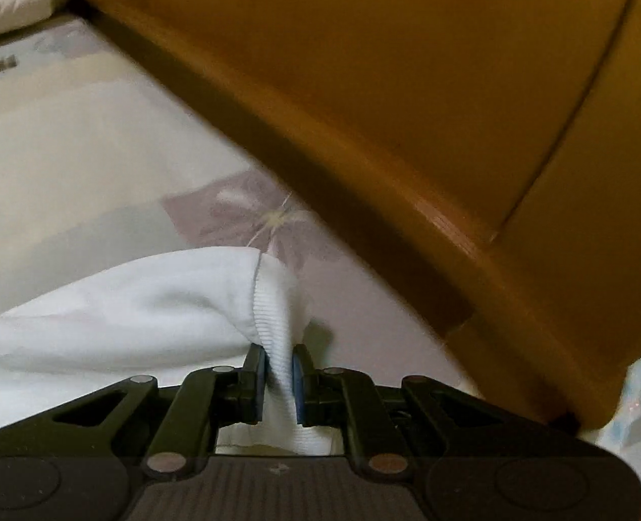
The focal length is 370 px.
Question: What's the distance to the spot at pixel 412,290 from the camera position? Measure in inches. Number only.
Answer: 8.9

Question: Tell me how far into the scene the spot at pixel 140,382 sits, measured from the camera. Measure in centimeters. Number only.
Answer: 8.0

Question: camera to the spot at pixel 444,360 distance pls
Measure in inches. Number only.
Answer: 8.2

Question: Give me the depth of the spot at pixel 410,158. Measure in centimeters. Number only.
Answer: 20.0

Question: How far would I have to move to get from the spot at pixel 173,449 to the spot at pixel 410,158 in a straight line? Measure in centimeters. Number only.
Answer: 18.5

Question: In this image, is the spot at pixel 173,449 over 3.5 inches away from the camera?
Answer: No

